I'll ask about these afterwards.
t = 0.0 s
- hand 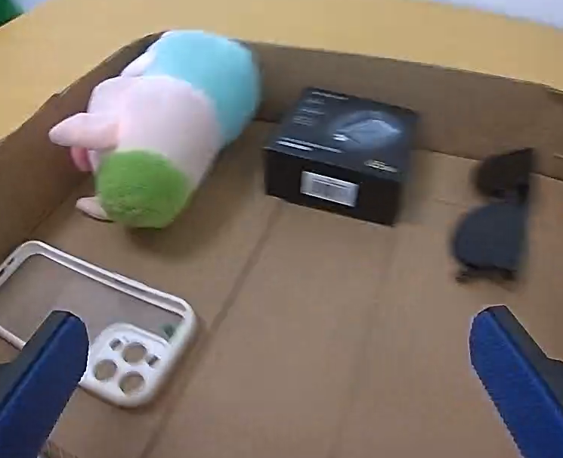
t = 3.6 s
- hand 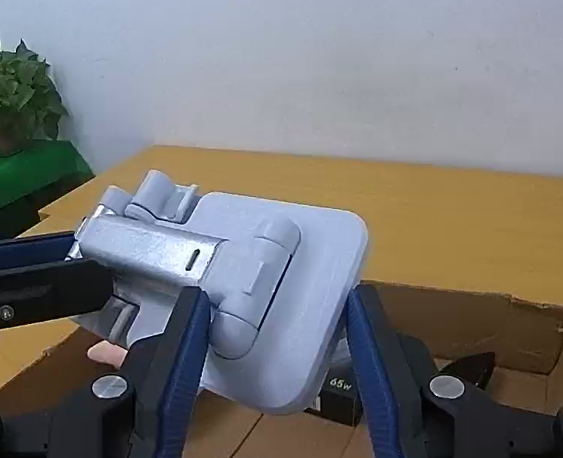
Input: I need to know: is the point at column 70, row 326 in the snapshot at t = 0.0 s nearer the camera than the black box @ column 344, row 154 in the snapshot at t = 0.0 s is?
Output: Yep.
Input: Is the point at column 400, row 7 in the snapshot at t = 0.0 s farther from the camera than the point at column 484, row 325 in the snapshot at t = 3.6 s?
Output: Yep.
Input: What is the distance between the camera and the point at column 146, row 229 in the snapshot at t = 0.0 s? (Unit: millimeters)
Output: ~330 mm.
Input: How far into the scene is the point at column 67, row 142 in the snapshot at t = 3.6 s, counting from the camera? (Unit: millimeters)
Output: ~1326 mm.
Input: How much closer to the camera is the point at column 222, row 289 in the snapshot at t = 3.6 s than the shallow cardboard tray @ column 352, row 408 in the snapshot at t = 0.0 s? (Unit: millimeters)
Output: 110 mm.
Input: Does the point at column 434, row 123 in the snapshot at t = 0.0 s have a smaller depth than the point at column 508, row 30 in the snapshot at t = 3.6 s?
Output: Yep.
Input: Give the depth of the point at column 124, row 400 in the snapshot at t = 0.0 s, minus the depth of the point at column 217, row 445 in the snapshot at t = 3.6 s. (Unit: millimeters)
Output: -155 mm.
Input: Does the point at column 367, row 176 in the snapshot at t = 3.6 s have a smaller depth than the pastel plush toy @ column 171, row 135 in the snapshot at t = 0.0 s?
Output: Nope.
